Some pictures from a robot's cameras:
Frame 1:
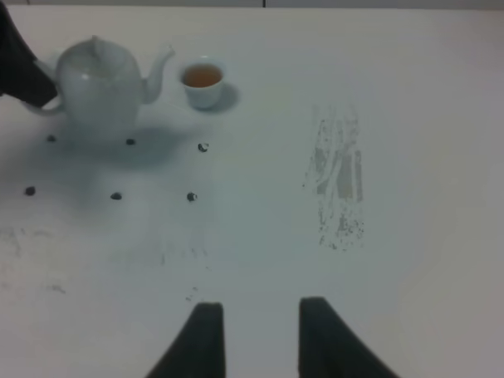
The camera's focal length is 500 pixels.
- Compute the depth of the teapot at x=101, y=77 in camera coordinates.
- Roughly 422mm from the viewpoint.
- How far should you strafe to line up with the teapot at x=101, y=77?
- It's 117mm left.
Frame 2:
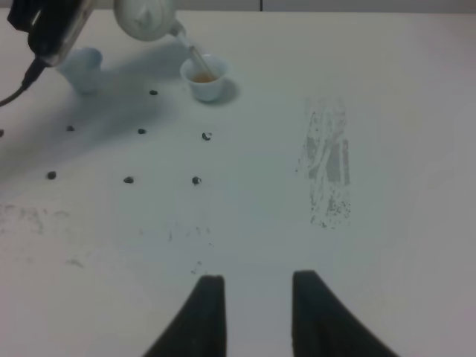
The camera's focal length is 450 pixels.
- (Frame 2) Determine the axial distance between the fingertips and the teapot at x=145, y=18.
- I'd say 418mm.
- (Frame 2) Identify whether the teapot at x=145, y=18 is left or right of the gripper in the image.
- I'm going with left.
